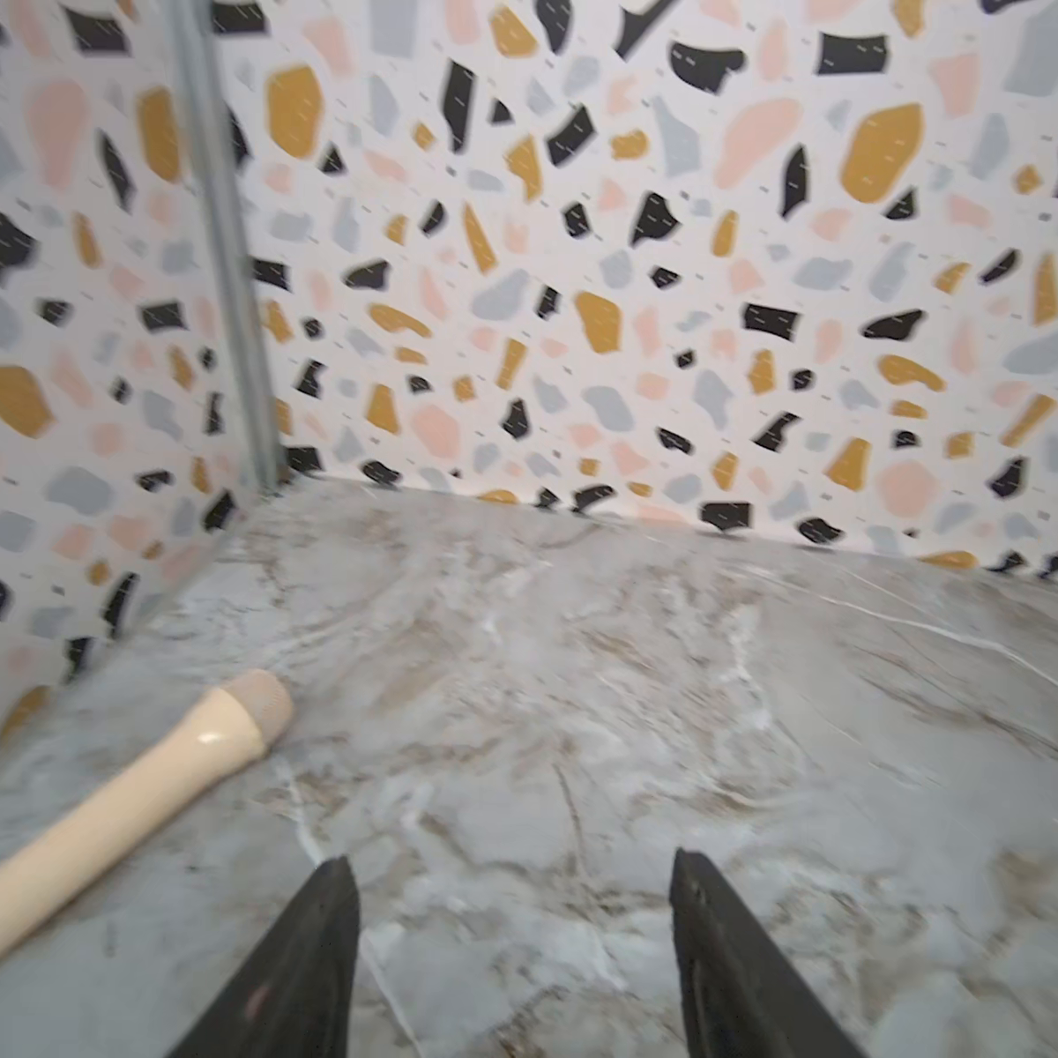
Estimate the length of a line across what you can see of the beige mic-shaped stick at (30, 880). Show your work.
Physical size ≈ 3.2 cm
Edge pixels: (11, 857), (55, 911)
Size in the image = sqrt((55 - 11)^2 + (911 - 857)^2) = 70 px
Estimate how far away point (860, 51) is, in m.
0.454
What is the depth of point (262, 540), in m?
0.564
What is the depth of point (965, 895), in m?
0.330
